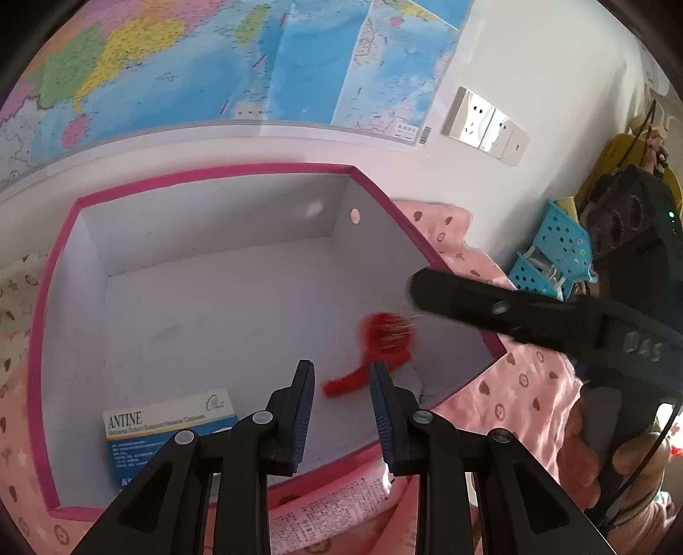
How far does pixel (377, 228) lie from the point of view of this shot? Use mm. Number only. 257
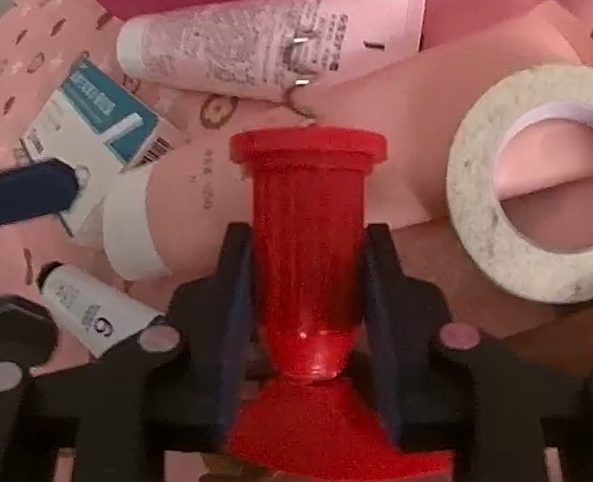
How far does pixel (497, 164) lie from the point of view of this shot? Use mm. Number only. 124
